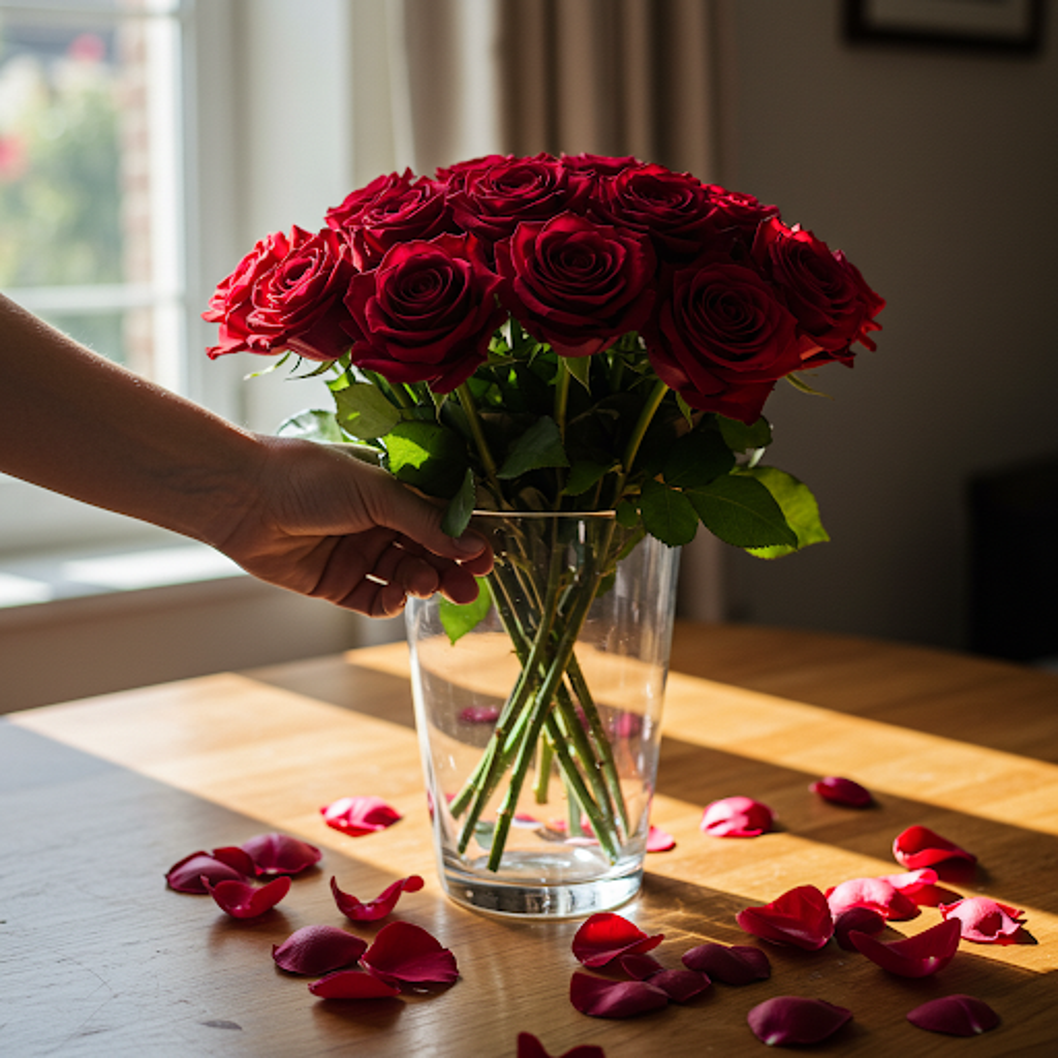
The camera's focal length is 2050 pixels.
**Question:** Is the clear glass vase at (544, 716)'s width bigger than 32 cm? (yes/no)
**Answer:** No

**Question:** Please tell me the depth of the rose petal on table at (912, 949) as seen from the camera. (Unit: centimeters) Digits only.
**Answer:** 108.0

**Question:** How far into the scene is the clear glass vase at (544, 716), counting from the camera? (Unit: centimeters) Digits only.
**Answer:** 114.7

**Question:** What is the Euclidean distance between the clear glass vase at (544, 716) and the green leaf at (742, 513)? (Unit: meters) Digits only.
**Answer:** 0.162

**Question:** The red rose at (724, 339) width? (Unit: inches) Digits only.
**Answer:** 3.0

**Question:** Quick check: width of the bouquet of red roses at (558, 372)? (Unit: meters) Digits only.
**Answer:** 0.357

